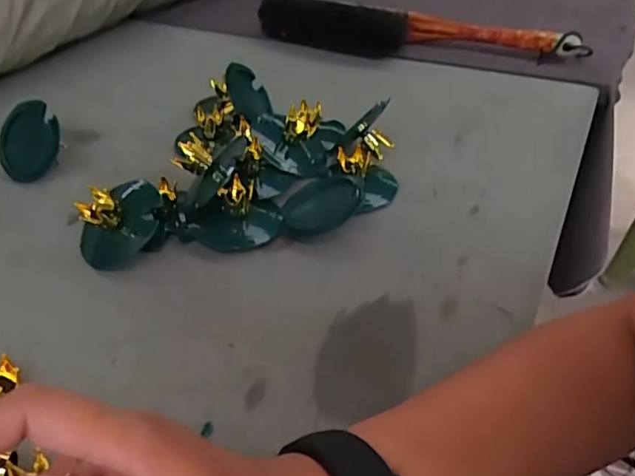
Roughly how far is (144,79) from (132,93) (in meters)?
0.041

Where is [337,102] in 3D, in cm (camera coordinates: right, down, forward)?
(2.5, -16.7, 70.1)

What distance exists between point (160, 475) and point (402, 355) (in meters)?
0.210

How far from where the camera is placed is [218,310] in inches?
15.65

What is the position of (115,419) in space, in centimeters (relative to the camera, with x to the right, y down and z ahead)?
(-6.6, 5.9, 18.6)

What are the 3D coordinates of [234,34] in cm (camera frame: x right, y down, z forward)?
(-11.5, -28.2, 78.8)

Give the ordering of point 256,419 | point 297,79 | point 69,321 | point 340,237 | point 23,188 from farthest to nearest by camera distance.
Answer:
1. point 297,79
2. point 23,188
3. point 340,237
4. point 69,321
5. point 256,419

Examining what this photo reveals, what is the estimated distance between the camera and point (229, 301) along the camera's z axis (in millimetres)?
404

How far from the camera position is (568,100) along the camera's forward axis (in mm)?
622

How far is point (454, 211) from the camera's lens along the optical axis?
47.5 centimetres

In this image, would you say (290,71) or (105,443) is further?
(290,71)

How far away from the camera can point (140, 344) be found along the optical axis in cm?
37.3

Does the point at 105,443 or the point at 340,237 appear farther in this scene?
the point at 340,237

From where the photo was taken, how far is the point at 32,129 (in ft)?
1.737

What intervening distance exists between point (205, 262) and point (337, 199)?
11.7cm

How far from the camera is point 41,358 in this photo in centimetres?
36.6

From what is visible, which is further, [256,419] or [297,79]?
[297,79]

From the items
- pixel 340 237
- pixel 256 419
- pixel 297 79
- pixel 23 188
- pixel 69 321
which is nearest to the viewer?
pixel 256 419

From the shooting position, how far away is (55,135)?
0.526 metres

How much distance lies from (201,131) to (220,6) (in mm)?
302

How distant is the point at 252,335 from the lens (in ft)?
1.242

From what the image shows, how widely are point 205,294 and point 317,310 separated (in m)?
0.084

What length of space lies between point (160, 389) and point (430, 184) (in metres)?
0.292
